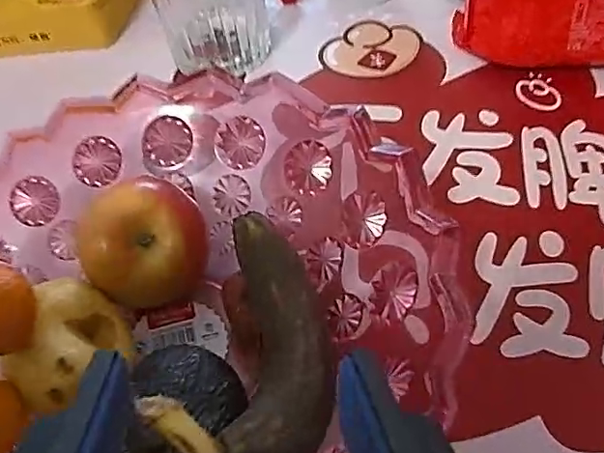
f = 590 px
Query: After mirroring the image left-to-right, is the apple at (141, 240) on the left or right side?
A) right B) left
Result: A
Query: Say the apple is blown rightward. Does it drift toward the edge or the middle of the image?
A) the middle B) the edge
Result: A
